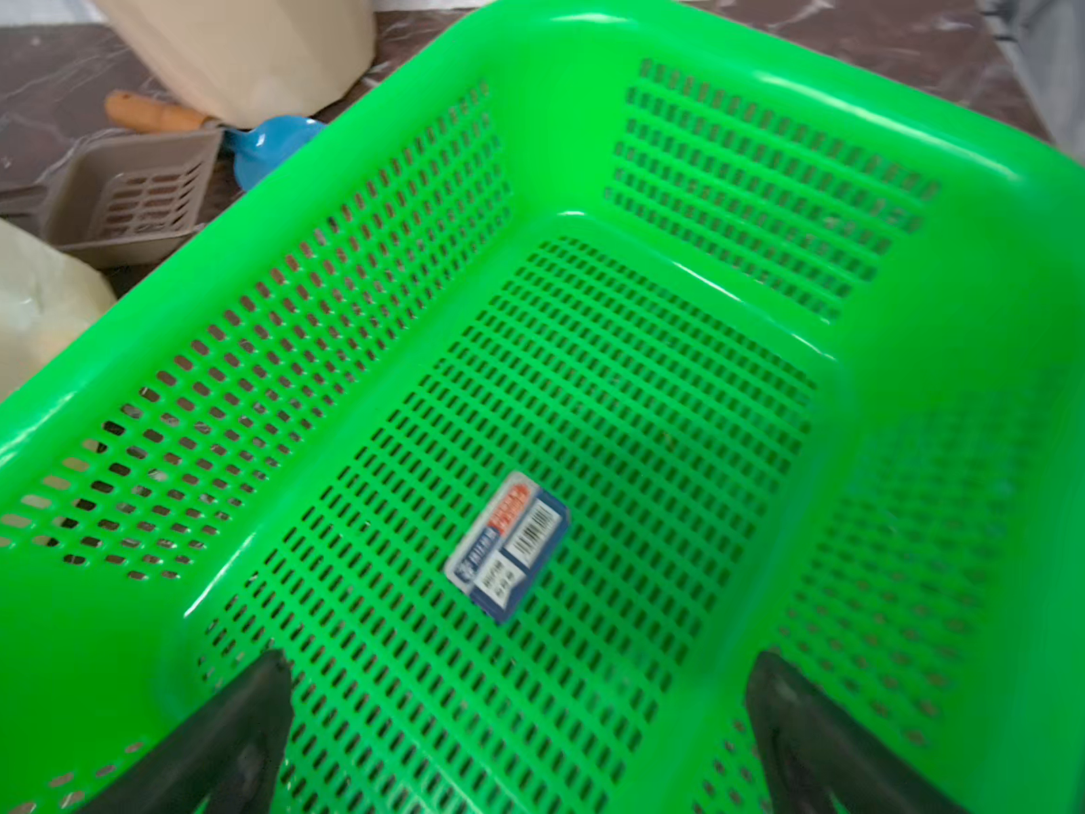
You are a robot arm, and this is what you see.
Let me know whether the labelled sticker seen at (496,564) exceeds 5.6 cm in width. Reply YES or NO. NO
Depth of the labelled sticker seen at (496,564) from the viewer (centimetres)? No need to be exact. 20
